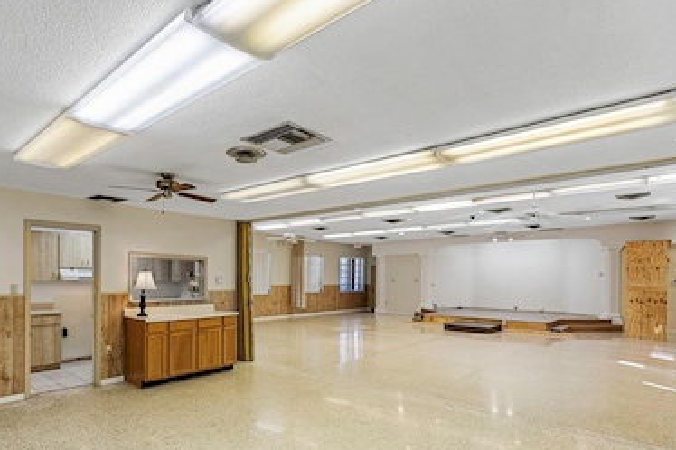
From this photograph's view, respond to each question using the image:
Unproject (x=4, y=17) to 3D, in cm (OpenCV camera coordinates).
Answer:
(-132, -81, 157)

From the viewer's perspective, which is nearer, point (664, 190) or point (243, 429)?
point (243, 429)

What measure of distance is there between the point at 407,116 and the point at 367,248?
12.6 meters

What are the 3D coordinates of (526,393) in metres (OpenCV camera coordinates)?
(2.14, 2.01, 5.18)

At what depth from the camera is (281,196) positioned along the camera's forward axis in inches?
203

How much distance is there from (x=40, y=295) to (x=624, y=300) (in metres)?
11.9

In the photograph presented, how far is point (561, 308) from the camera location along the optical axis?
13.2 metres

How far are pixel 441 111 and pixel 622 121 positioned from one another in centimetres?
109

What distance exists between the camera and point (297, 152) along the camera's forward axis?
3.54 meters

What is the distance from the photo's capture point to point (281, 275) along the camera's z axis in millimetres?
12240

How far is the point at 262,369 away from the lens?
599 centimetres

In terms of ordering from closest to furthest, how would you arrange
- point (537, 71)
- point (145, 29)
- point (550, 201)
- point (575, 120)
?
1. point (145, 29)
2. point (537, 71)
3. point (575, 120)
4. point (550, 201)

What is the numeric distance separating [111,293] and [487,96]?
483cm

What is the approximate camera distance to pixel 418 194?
216 inches

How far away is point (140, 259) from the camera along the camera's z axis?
18.4ft

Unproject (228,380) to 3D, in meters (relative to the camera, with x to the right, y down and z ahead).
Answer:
(-1.49, 2.10, 5.28)

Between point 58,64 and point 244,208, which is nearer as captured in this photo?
point 58,64

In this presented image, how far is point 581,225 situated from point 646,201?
3324 mm

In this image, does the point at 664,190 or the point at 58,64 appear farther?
the point at 664,190

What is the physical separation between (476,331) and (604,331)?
282 cm

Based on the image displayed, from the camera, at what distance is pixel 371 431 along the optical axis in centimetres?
369

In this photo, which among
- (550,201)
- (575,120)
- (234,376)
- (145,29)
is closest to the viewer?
(145,29)

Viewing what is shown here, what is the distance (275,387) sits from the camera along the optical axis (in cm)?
501
